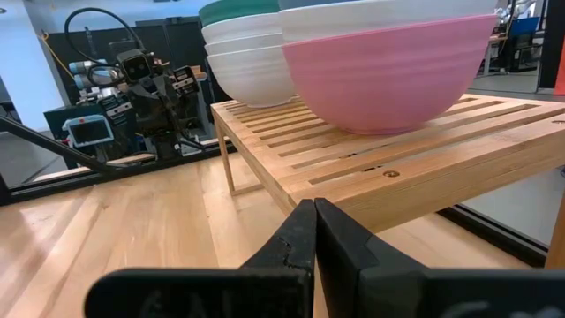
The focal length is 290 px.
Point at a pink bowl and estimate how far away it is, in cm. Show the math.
Location: (380, 79)
Edge pixels: (299, 94), (477, 67)
Apparent size = sqrt((477 - 299)^2 + (94 - 67)^2) = 180 px
Physical size: about 11.7 cm
Distance = focal length * physical size / apparent size = 290 * 11.7 / 180 = 18.9 cm
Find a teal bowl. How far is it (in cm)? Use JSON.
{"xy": [221, 14], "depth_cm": 33.2}
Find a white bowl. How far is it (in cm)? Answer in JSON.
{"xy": [250, 71], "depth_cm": 33.6}
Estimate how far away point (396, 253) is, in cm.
6.3
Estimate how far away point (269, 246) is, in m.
0.068
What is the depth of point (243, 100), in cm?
38.0
